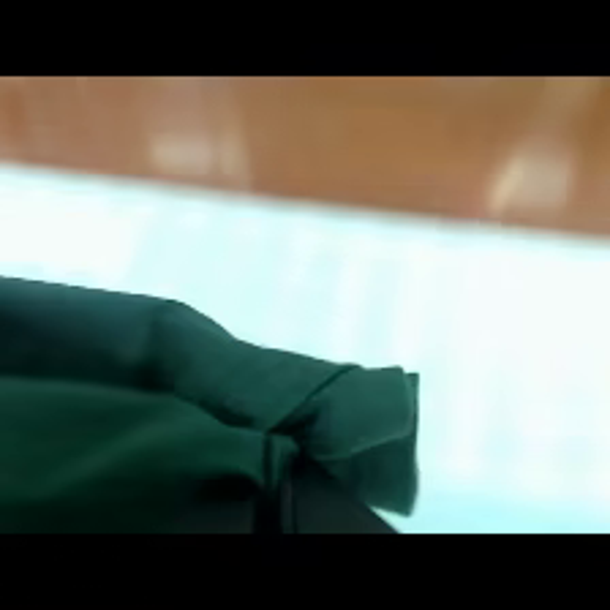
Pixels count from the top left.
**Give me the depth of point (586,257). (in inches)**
31.0 in, roughly.

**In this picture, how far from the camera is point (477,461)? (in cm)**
That's 66.4 cm.

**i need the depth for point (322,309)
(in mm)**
It's about 777 mm away.

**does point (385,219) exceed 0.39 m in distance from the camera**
Yes

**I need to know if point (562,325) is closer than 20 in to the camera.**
No

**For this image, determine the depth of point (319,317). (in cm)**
The depth is 77.0 cm.

